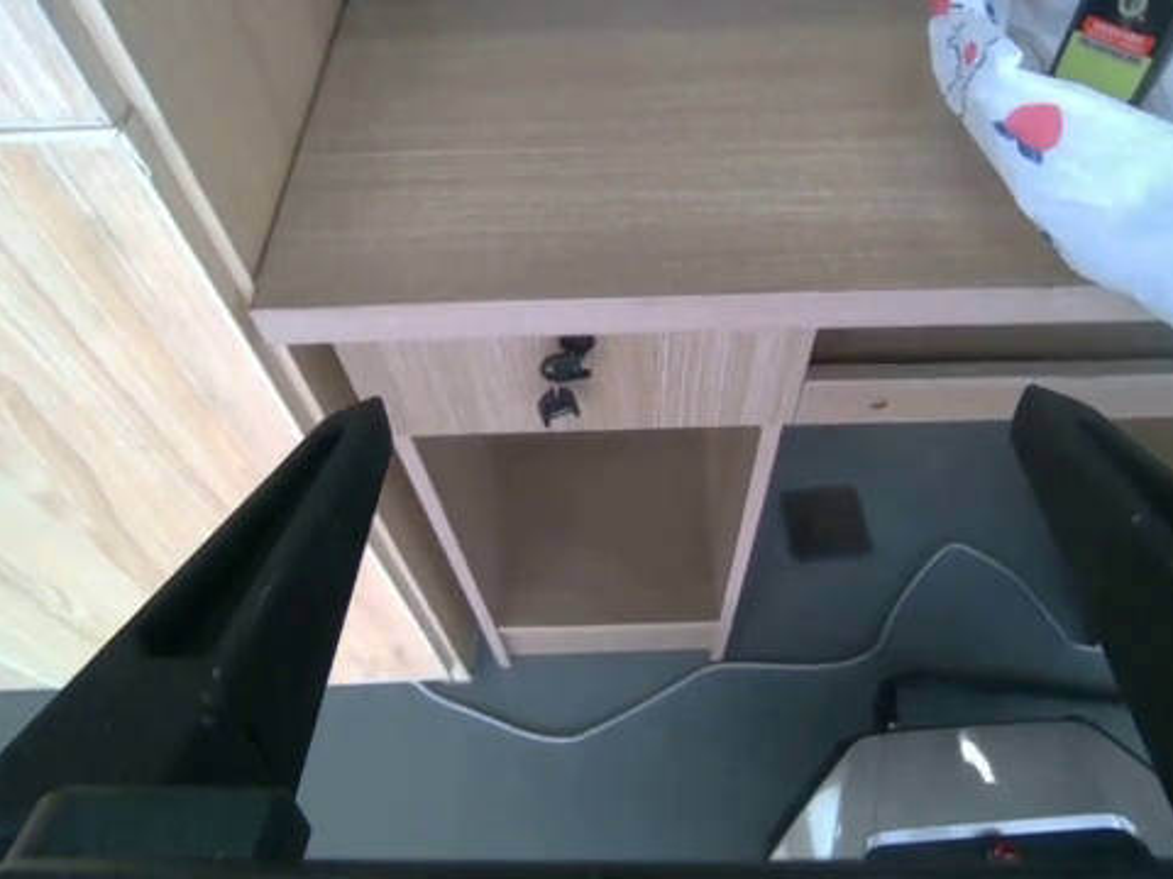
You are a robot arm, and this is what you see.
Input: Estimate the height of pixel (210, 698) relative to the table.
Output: About 9.5 in.
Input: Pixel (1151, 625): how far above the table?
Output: About 8.9 in.
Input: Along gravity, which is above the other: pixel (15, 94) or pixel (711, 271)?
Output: Pixel (15, 94).
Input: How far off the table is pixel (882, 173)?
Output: About 0.0 in.
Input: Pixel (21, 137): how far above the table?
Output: About 4.2 in.
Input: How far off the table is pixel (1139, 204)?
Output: About 2.5 in.
